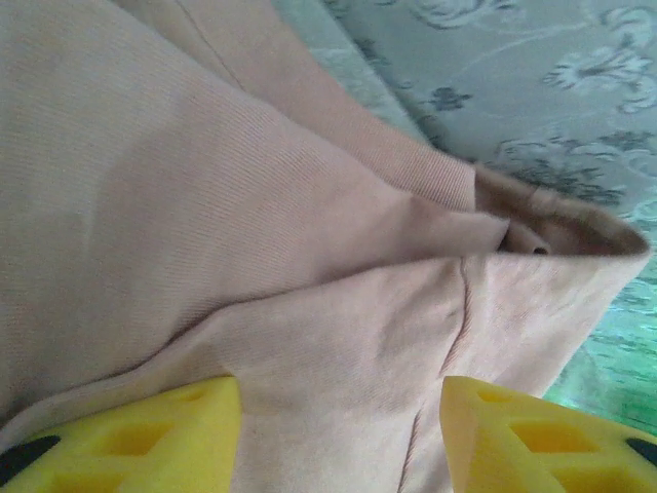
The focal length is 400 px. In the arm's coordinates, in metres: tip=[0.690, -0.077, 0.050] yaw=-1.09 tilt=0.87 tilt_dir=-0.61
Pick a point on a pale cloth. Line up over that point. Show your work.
Pale cloth: at (218, 218)
Where the gripper would land: (318, 389)
Error right in the picture: about -0.023 m
Error up in the picture: about 0.042 m
Picture right, in the arm's axes = (cos(yaw), sin(yaw)) = (cos(-1.09), sin(-1.09)) = (0.462, -0.887)
Picture up, in the arm's axes = (-sin(yaw), cos(yaw)) = (0.887, 0.462)
Move = error right * picture right + error up * picture up = -0.023 * (0.462, -0.887) + 0.042 * (0.887, 0.462) = (0.027, 0.040) m
Goal = tip + move = (0.690, -0.077) + (0.027, 0.040) = (0.717, -0.037) m
Distance to move = sqrt(0.027^2 + 0.040^2) = 0.048 m
Already lined up (within 0.02 m)? 0.048 >= 0.02, so no
